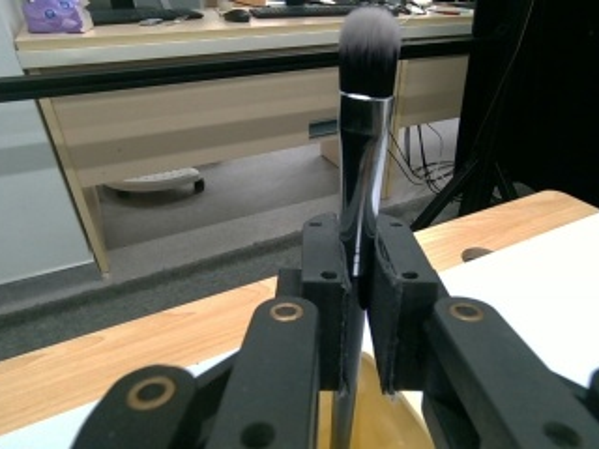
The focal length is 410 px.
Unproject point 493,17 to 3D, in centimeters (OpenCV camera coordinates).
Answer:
(60.4, -64.5, 124.0)

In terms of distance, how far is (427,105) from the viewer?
65.94 inches

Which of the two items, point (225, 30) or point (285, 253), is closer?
point (225, 30)

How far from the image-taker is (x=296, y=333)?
6.6 cm

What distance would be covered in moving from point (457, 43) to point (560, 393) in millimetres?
1331

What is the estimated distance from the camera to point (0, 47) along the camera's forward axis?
0.967m

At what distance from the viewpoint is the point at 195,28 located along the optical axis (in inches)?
46.59

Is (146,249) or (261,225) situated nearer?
(146,249)

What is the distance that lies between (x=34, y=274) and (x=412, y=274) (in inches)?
58.56

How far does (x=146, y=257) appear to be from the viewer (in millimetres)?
1466

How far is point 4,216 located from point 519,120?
166.0cm

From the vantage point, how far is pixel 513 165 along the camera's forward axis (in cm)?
148.9

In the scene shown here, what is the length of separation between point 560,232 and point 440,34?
46.84 inches

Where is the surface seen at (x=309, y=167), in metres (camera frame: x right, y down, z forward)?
(0.054, -0.293, 2.089)

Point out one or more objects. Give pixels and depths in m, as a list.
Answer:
- cup (388, 423): 0.206 m
- brush (369, 113): 0.080 m

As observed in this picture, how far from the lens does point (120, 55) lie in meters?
1.067

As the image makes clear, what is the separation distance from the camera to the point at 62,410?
0.322m

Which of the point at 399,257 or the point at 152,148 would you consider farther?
the point at 152,148
